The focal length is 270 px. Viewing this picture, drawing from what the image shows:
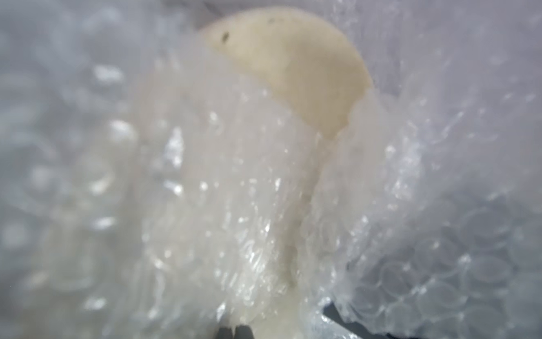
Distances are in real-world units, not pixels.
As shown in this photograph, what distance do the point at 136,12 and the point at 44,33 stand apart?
0.059 feet

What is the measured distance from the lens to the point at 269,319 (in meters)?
0.106

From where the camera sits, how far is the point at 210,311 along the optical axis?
0.083m

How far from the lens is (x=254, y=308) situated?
0.099 meters

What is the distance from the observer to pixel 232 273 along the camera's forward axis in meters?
0.088

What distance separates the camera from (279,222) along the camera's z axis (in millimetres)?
99

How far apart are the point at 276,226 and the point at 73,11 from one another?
0.258 ft

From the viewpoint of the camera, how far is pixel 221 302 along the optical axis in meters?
0.086

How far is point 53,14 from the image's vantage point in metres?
0.046

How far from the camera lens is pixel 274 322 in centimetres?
10.9

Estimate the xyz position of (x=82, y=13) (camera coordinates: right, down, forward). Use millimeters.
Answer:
(-35, -27, 49)

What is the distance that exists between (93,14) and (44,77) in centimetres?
1.5

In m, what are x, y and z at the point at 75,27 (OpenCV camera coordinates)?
(-0.037, -0.025, 0.049)
